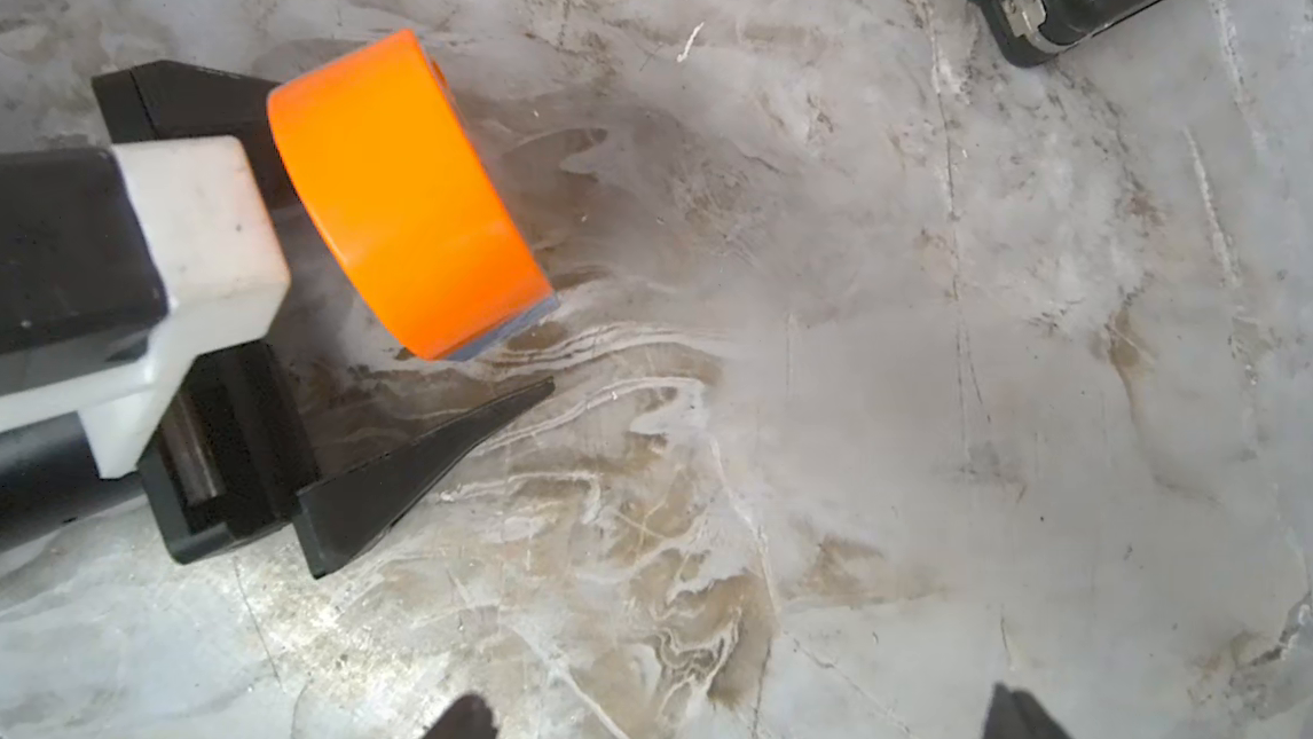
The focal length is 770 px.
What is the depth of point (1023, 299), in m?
0.320
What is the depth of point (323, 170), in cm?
15.3
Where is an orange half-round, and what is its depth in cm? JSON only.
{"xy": [410, 215], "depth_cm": 15.4}
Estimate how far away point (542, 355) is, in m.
0.280
